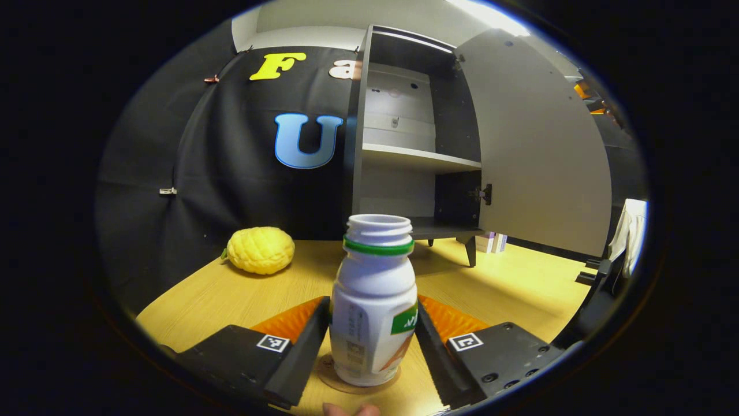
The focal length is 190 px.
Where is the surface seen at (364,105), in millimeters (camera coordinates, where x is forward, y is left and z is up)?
(363, 11, 277)

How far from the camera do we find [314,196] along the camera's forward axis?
0.820 metres

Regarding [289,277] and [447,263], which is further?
[447,263]

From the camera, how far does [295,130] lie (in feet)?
2.446

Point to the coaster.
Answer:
[333, 378]

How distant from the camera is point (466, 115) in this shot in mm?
498

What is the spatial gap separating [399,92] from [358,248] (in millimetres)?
867

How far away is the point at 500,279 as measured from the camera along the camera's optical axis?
39.5 cm

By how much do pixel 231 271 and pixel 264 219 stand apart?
43.2 centimetres

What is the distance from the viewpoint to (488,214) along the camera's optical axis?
0.437 meters

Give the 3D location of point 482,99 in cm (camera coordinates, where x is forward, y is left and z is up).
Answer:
(38.7, -35.5, 39.3)

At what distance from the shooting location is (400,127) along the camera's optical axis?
0.687 metres

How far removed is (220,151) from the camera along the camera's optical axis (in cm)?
62.1

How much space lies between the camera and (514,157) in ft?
1.087

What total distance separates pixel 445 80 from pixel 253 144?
932 millimetres

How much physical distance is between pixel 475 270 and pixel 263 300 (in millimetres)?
577

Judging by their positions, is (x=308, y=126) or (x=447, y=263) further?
(x=308, y=126)

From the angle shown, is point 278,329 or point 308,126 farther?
point 308,126
